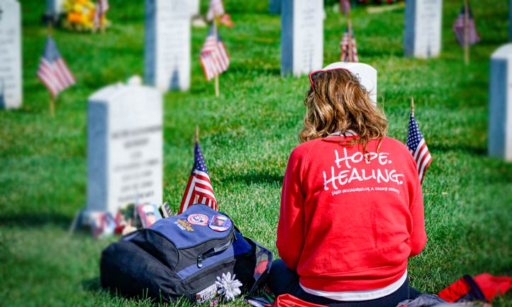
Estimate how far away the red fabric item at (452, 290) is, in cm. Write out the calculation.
Edges: (441, 298), (466, 282)
Real span ≈ 17.1 cm
Span in the image = √((466 − 441)² + (298 − 282)²) = 30 px
Focal length ≈ 1420 px
Depth = focal length × real span / span in the image = 1420 × 17.1 / 30 = 809.4 cm
